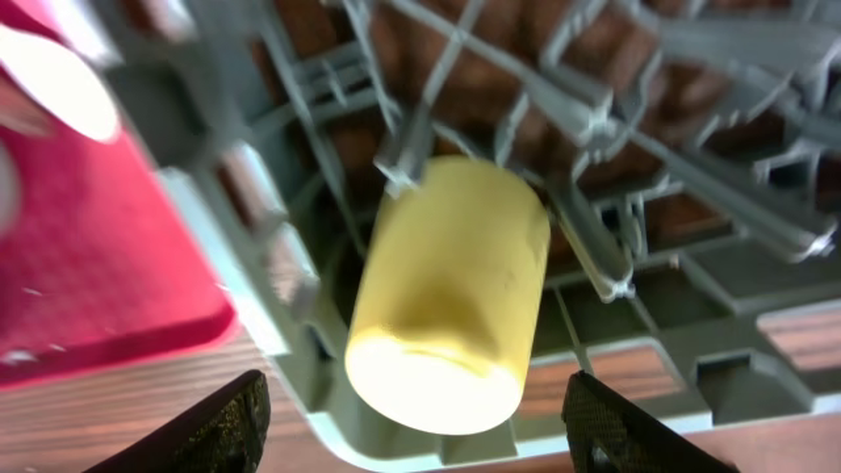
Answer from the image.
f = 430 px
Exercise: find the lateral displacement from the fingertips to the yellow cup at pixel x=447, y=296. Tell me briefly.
From here, 10 mm right.
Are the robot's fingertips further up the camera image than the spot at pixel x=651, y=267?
No.
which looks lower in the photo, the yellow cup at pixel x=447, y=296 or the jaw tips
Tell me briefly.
In the photo, the jaw tips appear lower than the yellow cup at pixel x=447, y=296.
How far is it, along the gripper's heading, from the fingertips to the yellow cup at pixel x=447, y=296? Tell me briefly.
About 44 mm along the axis.
